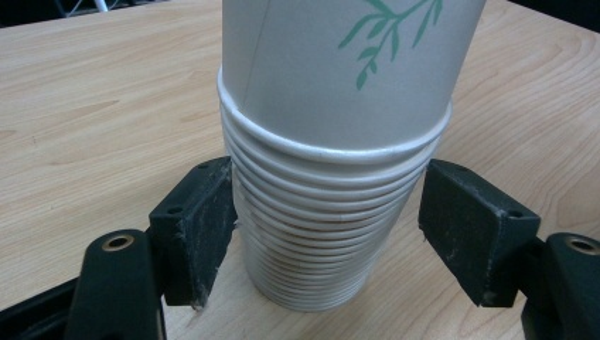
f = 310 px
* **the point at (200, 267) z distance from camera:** 7.3 cm
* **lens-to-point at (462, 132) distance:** 25.0 cm
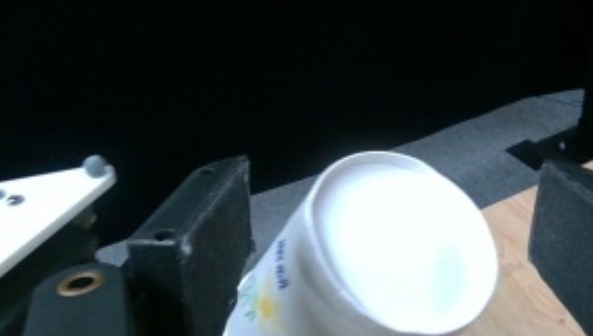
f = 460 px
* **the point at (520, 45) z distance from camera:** 123.5 cm
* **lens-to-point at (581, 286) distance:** 7.8 cm
